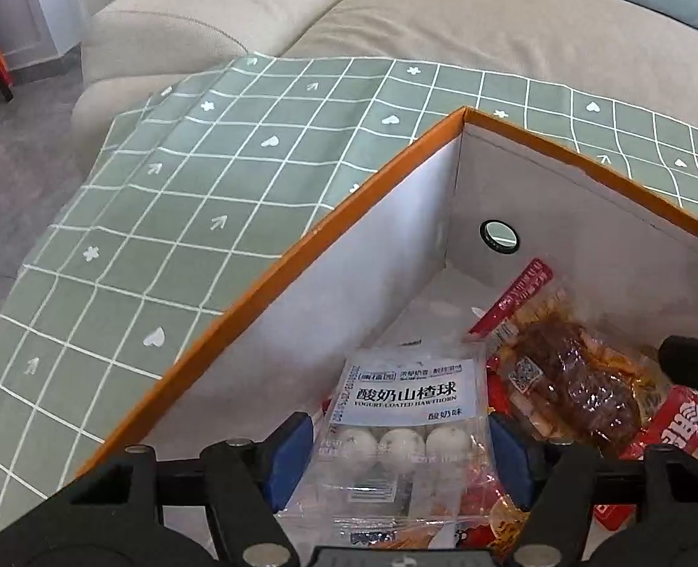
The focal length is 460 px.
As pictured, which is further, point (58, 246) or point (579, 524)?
point (58, 246)

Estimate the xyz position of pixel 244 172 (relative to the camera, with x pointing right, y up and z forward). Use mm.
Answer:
(-85, 89, 359)

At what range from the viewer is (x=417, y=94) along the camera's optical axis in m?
0.41

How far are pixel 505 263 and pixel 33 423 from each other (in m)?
0.31

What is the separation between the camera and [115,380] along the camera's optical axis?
0.838 ft

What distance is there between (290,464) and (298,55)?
50.1 cm

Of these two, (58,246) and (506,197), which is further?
(58,246)

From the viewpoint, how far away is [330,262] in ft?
0.55

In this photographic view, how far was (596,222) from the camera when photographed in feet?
0.61

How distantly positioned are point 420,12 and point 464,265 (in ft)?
1.43

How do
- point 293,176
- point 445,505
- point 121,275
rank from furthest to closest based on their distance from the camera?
1. point 293,176
2. point 121,275
3. point 445,505

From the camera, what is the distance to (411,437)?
0.14 m

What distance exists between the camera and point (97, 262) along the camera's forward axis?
0.32 m

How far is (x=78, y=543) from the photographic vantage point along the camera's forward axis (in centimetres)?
5.6

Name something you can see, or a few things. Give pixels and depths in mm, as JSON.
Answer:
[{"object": "yogurt hawthorn ball pack", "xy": [402, 425], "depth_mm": 146}, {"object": "orange-rimmed box", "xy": [254, 301], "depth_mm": 141}, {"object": "snack wrappers", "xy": [575, 388], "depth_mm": 181}, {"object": "sofa", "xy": [464, 29], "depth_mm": 490}, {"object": "green grid cloth", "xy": [167, 196], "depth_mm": 351}]

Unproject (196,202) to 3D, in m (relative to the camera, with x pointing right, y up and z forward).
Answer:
(-0.119, 0.063, 0.342)

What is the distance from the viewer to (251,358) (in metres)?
0.15

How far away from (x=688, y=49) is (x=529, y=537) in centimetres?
75.1
